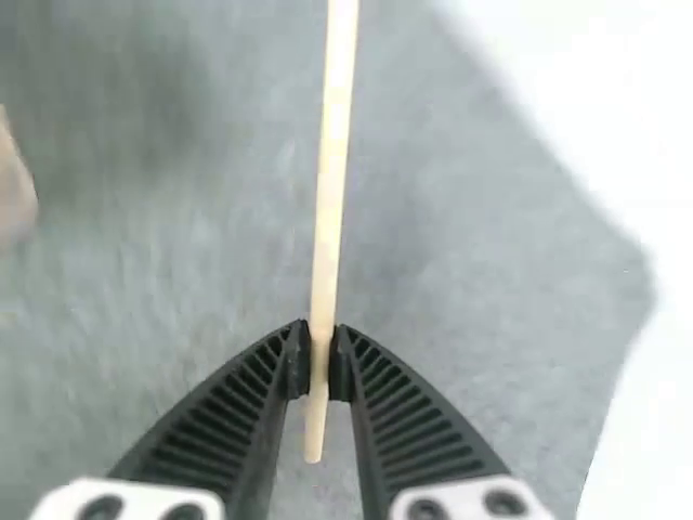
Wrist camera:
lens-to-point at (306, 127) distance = 36cm
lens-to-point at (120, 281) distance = 29cm
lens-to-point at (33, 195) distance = 27cm
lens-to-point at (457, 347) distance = 42cm
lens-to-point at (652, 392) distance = 51cm
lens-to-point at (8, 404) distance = 26cm
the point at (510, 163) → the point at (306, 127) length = 21cm
